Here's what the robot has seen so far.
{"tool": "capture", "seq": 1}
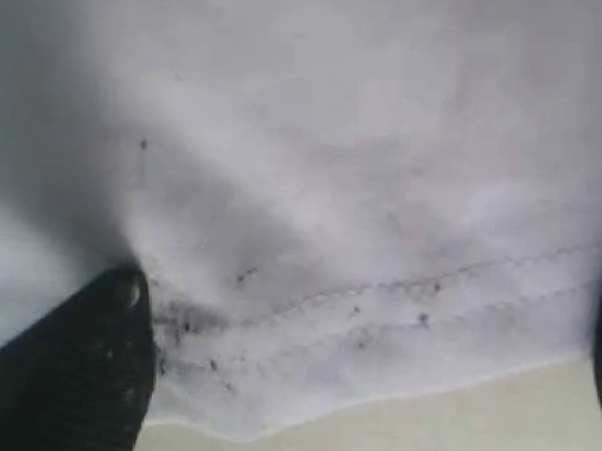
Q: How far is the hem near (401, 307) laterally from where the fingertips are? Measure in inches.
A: 0.2 in right
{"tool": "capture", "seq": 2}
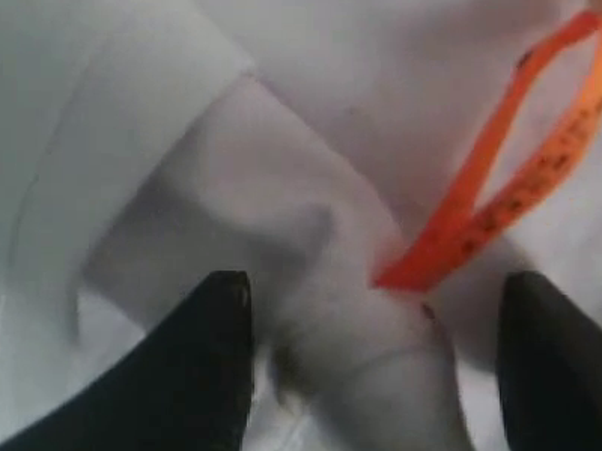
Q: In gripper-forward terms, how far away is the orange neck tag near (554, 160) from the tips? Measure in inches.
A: 0.3 in
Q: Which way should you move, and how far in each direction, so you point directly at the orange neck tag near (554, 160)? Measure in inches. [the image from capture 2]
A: 1.2 in right; 1.0 in up
